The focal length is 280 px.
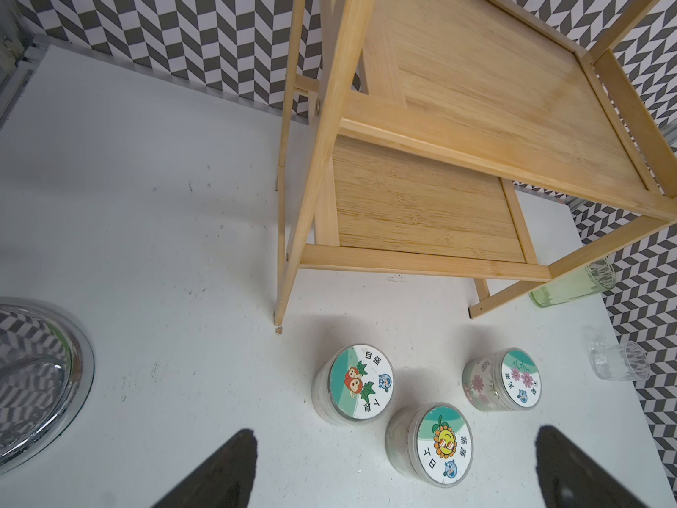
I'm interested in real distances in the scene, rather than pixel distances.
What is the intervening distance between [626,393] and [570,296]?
0.28 meters

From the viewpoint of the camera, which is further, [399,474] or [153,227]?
[153,227]

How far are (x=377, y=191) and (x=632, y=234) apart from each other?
282 mm

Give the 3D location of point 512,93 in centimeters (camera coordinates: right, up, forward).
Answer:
(14.4, 12.4, 22.4)

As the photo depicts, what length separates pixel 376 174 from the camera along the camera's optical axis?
337 millimetres

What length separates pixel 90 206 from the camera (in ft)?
1.34

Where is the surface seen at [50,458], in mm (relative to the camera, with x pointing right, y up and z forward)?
(-261, -177, 297)

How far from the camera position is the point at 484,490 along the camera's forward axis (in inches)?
14.54

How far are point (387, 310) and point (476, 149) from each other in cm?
31.9

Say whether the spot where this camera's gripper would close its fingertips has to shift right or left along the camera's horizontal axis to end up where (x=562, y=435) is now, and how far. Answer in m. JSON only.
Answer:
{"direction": "right", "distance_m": 0.054}

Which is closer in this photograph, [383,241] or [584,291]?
[383,241]

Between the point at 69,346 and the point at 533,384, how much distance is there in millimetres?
559

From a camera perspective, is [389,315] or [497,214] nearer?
[497,214]

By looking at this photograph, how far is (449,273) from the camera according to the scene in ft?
0.97

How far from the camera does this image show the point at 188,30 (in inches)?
18.74

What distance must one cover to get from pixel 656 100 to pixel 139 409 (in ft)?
3.32

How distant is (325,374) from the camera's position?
31.7 centimetres

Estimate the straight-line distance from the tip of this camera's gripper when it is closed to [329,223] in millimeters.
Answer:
213

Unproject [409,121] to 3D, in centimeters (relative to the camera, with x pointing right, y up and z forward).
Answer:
(4.1, 6.9, 15.9)

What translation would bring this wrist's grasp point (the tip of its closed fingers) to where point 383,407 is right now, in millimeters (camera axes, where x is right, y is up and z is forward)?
(37, -107, 217)

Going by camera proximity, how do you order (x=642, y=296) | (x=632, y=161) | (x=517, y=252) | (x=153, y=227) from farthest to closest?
(x=642, y=296) → (x=153, y=227) → (x=517, y=252) → (x=632, y=161)

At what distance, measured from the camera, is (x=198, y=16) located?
461 millimetres

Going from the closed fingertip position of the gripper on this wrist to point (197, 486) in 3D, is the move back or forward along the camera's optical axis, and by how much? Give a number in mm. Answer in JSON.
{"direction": "back", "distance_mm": 21}

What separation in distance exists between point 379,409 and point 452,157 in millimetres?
258

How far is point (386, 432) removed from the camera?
364mm

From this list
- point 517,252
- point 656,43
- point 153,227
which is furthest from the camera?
point 656,43

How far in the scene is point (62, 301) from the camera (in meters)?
0.35
